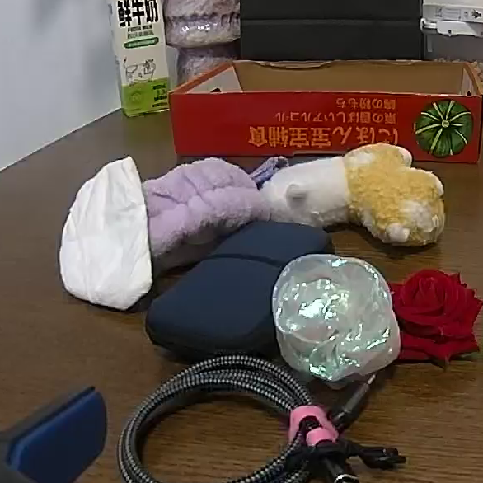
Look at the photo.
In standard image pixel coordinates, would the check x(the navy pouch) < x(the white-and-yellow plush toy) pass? yes
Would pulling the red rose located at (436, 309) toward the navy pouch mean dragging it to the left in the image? yes
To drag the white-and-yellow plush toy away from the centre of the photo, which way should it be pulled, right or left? right
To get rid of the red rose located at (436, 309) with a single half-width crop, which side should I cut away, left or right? right
